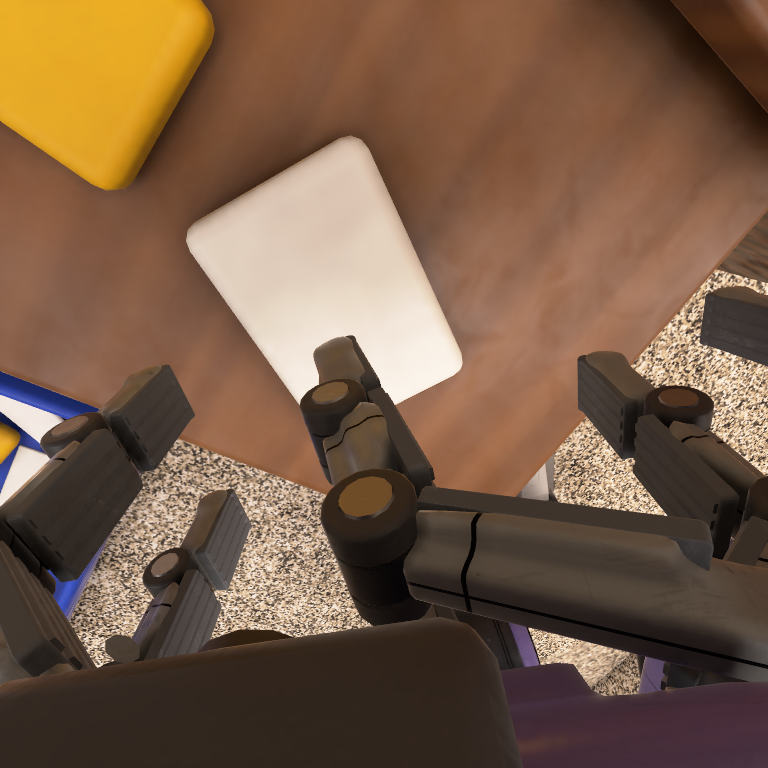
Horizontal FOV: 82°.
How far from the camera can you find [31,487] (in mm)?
93

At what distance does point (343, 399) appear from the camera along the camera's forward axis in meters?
0.094

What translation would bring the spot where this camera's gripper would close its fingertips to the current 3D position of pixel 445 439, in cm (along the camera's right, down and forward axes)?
(4.2, 2.7, 15.9)

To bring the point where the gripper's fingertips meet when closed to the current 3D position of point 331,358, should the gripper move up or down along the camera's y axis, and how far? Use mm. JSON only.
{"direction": "up", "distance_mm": 19}

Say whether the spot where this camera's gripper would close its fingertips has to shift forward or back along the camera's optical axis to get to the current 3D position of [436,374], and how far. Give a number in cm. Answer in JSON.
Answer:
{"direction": "forward", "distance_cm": 10.2}

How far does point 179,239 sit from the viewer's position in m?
0.231

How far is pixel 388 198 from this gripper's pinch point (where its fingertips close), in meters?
0.118

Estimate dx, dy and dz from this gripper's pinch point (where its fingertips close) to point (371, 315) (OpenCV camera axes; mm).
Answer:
(-9, -48, 81)

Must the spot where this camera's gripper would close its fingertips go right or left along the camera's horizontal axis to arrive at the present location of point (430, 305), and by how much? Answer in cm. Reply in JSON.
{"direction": "right", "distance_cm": 2.3}

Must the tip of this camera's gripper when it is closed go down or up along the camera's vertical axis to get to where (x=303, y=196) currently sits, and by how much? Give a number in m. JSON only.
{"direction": "up", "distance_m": 0.099}

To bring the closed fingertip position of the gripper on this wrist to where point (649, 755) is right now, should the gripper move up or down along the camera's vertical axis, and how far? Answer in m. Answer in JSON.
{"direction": "down", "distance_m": 0.016}

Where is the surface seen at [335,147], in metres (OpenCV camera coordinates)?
(-0.022, -0.108, 0.200)

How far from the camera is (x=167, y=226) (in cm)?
22.8

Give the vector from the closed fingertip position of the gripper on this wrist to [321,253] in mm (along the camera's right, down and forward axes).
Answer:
(-33, -76, 63)

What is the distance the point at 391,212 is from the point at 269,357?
0.099 metres

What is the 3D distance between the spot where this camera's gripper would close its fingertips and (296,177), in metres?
0.124

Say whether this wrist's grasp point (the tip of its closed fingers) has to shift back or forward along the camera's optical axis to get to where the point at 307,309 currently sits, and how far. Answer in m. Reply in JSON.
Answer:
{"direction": "forward", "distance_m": 0.075}

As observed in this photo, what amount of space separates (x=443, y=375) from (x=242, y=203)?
139mm

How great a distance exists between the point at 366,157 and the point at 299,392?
0.412ft

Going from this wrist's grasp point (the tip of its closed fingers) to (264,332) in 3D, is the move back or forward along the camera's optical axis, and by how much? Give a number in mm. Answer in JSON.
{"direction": "forward", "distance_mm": 77}
